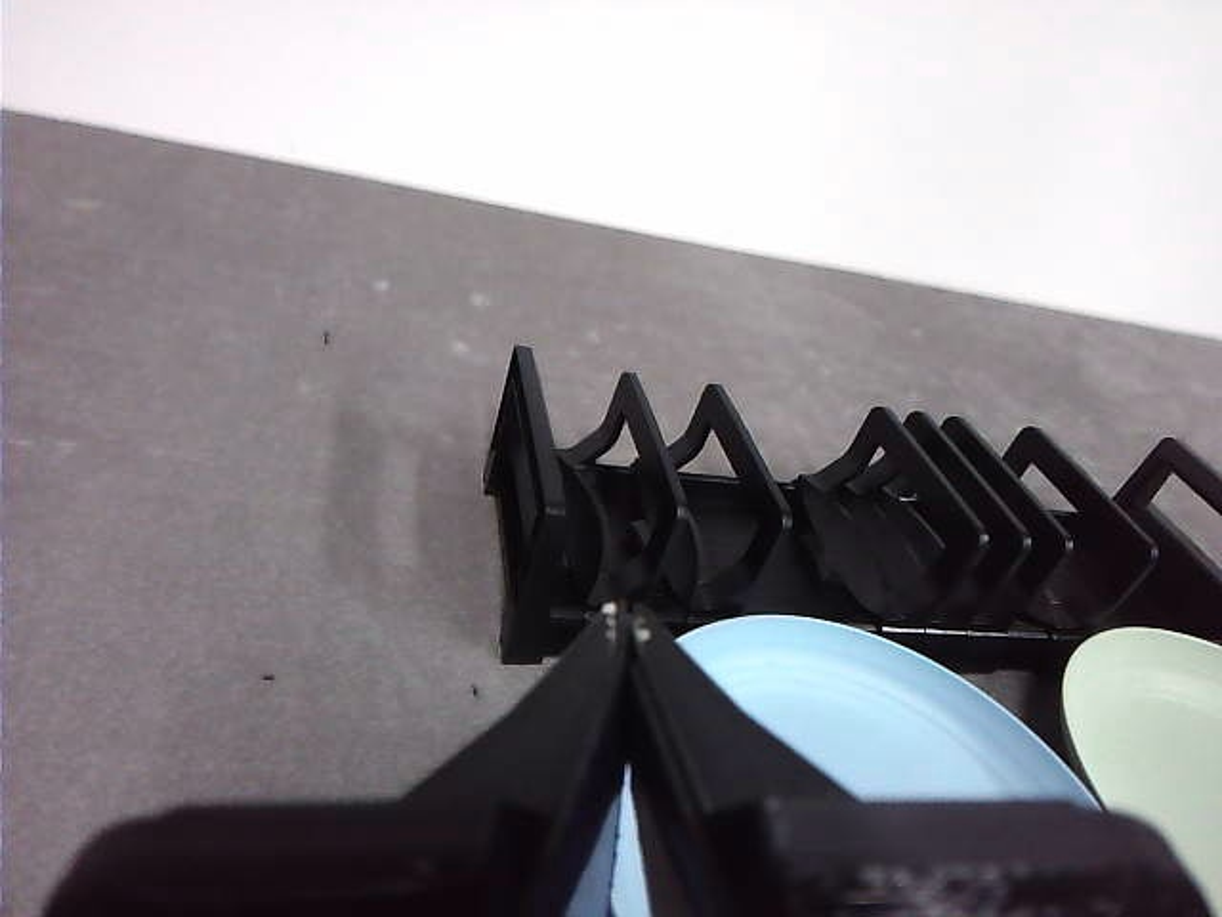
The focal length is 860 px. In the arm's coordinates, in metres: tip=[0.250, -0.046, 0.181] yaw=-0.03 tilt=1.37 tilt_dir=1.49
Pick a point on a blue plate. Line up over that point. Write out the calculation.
Blue plate: at (862, 719)
Going straight down, the gripper lands: below the picture
Error right in the picture ≈ 0.149 m
Error up in the picture ≈ 0.167 m
Picture right, in the arm's axes = (cos(yaw), sin(yaw)) = (cos(-0.03), sin(-0.03)) = (1.000, -0.030)
Picture up, in the arm's axes = (-sin(yaw), cos(yaw)) = (0.030, 1.000)
Move = error right · picture right + error up · picture up = 0.149 · (1.000, -0.030) + 0.167 · (0.030, 1.000) = (0.154, 0.163) m
Goal = tip + move = (0.250, -0.046) + (0.154, 0.163) = (0.404, 0.117) m
Length of the move = √(0.154² + 0.163²) = 0.224 m
Lined up before the move (within 0.02 m)? 0.224 ≥ 0.02, so no
